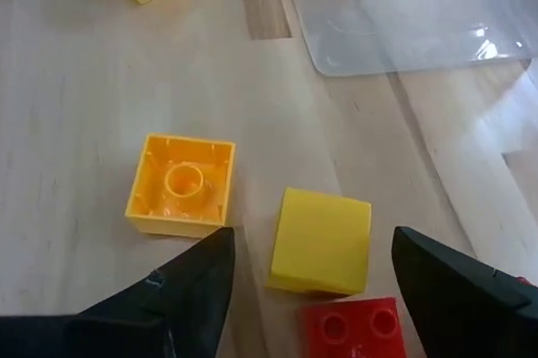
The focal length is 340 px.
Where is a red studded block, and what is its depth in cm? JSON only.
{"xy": [361, 335], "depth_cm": 10.6}
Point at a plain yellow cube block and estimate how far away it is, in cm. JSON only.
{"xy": [322, 240], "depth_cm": 10.9}
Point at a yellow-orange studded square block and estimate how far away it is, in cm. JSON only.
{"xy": [178, 183], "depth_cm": 12.0}
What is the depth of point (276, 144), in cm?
15.5
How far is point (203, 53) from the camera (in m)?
0.17
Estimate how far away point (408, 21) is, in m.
0.20
